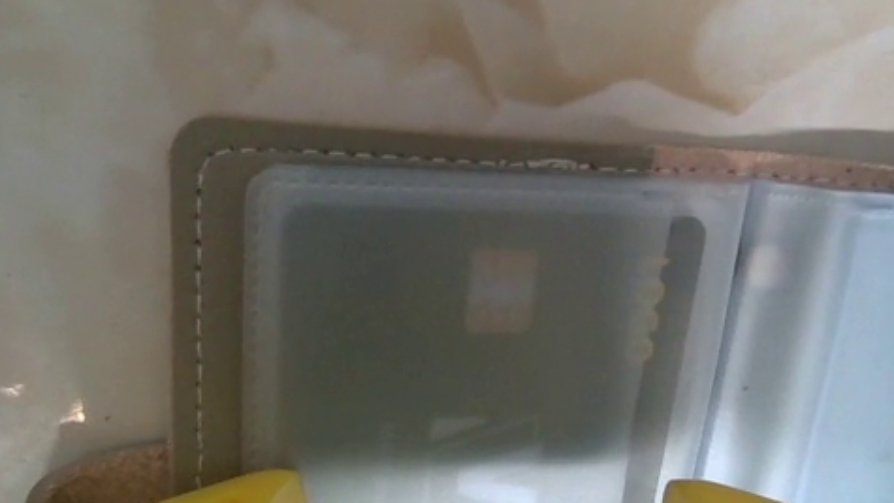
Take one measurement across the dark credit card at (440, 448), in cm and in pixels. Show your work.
Actual size: about 5.3 cm
Edges: (278, 444), (659, 454)
Apparent size = sqrt((659 - 278)^2 + (454 - 444)^2) = 381 px
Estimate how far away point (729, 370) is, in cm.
10.6
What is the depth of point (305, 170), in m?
0.087
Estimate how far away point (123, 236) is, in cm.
8.5
